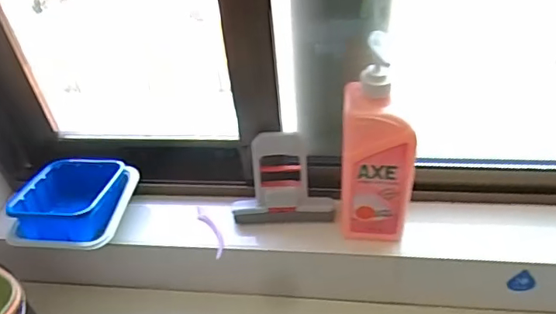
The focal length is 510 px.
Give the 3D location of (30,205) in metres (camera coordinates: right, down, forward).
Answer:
(-0.341, 0.067, 0.696)

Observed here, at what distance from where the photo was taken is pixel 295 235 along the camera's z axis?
72.0 cm

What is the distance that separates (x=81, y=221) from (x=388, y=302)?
51.3 cm

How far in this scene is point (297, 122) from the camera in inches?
27.63

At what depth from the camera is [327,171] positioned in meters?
0.725

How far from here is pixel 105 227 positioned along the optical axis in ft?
2.243

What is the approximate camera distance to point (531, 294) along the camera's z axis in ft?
2.511

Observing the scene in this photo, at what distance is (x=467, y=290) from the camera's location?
81.4cm

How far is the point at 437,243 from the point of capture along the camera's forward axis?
2.723ft

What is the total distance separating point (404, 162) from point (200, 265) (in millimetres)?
427

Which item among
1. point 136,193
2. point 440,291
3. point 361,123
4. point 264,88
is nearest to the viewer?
point 361,123

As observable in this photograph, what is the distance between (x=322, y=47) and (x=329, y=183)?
0.635 feet

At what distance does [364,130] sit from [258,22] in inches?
6.81

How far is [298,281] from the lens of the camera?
880 millimetres

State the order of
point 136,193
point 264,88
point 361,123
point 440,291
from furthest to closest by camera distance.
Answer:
point 440,291, point 136,193, point 264,88, point 361,123

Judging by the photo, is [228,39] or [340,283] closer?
[228,39]

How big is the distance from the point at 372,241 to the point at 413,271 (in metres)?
0.213

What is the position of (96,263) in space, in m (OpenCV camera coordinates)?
(-0.279, 0.164, 0.777)

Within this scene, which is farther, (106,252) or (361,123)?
(106,252)

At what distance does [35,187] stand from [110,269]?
0.572ft

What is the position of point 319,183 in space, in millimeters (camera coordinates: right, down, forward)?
(59, 37, 731)

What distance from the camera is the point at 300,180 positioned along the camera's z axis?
69.3 cm

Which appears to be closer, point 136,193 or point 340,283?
point 136,193
